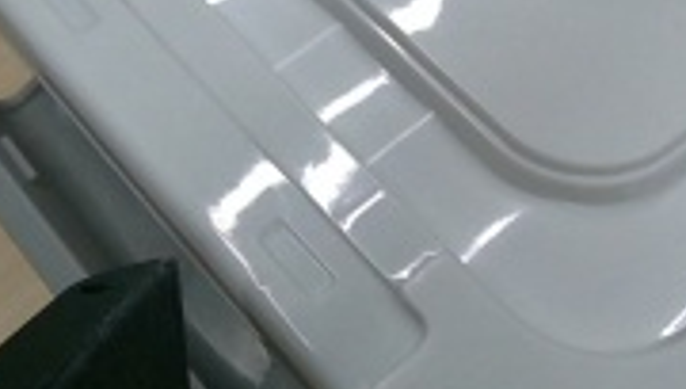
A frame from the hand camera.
- Say the depth of the point at column 344, row 360. Use millimeters. Reply in plain English.
- Roughly 96mm.
- What's the camera depth reading for the point at column 409, row 59? Use millimeters. Reply in plain English.
- Its depth is about 131mm.
- Report the depth value at the point at column 363, row 242. Use millimeters. Reply in plain English.
- 107mm, roughly.
- Depth reading at the point at column 188, row 9? Use millimeters. Reply in plain English.
- 134mm or so.
- What distance separates the point at column 261, row 200 from the camera? Use millimeters. Reply in plain English.
- The point at column 261, row 200 sits about 110mm away.
- Estimate the true distance between the point at column 188, row 9 and the point at column 261, row 200. Use millimeters. Reply in plain English.
- 40mm
- Let me know the depth of the point at column 470, row 219. Use millimeters. Reply in plain English.
- 116mm from the camera.
- Checking: how far is the point at column 409, row 59 from the point at column 363, row 242? Use millimeters. Reply in plain English.
- ~37mm
